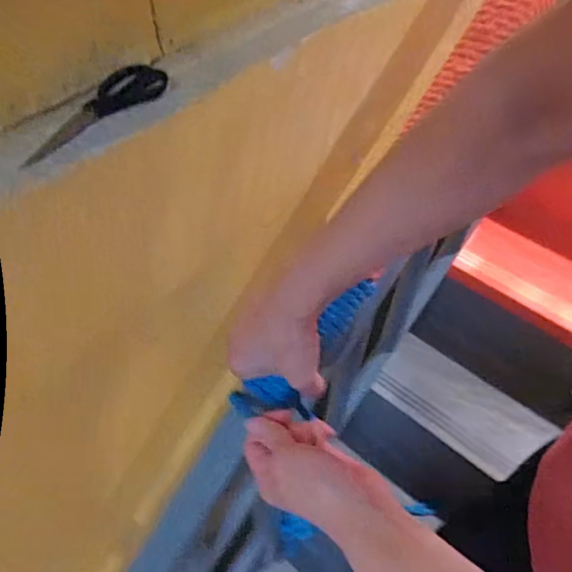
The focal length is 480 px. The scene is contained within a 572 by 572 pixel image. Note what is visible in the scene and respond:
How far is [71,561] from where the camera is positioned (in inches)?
37.44

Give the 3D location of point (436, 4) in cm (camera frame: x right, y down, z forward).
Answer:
(24.0, -45.0, 75.9)

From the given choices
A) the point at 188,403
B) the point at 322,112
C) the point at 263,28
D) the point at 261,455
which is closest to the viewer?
the point at 261,455

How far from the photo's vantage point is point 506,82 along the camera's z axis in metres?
0.25

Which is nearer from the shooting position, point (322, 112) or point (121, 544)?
point (322, 112)

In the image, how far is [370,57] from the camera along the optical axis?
0.72 meters

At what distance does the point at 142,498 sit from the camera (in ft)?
3.14

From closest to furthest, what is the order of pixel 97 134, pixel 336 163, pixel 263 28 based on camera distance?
pixel 97 134, pixel 263 28, pixel 336 163

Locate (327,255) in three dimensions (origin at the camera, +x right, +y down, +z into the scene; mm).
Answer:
(30, -22, 343)

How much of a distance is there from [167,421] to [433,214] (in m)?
0.74

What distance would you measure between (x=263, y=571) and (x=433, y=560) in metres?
0.94

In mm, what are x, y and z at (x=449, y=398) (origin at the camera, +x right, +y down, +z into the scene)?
(348, 240, 1013)

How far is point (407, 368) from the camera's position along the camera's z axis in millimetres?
1042

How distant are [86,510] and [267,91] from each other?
853 mm

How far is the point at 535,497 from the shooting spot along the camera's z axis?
38.6 cm

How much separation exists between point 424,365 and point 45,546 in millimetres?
852

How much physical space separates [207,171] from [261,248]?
17.1 cm

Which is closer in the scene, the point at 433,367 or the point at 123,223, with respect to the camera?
the point at 123,223

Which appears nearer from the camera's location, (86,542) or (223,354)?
(223,354)

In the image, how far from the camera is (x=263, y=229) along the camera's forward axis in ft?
2.35

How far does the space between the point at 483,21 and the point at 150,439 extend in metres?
0.84

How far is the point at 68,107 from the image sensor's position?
0.50 m

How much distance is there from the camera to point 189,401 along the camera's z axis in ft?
2.94
